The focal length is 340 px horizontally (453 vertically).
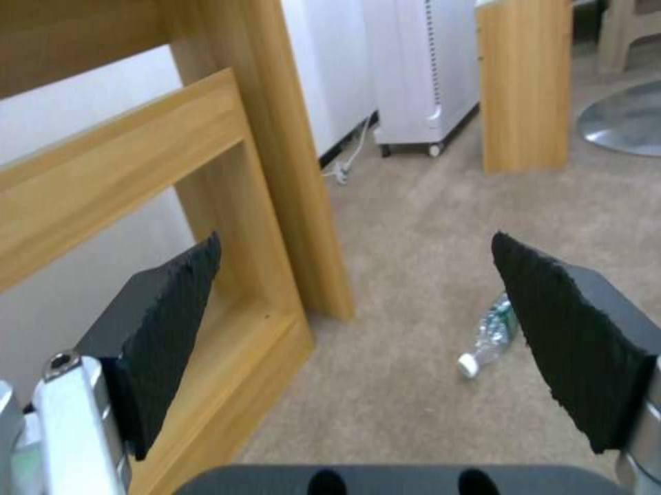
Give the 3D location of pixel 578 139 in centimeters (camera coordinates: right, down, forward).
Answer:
(81.1, -26.2, 107.6)

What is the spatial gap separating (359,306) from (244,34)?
20.14 inches

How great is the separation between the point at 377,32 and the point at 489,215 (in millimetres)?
685

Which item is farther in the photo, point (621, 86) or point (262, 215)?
point (621, 86)

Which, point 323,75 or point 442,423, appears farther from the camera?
point 323,75

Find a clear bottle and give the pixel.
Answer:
(491,339)

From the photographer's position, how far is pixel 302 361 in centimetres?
73.7

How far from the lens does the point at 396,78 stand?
4.190ft

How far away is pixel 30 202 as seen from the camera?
1.256 feet

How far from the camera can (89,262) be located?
0.94m

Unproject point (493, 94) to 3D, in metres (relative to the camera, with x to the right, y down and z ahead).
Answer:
(0.489, -0.343, 0.992)

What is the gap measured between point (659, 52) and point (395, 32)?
1.19 metres

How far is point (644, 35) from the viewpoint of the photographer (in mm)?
1326

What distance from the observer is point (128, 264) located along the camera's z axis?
101.2 centimetres

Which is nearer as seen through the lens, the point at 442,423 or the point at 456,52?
the point at 442,423

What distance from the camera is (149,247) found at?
1051mm

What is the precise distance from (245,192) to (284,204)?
0.12 metres

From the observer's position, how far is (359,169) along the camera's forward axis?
1482 millimetres
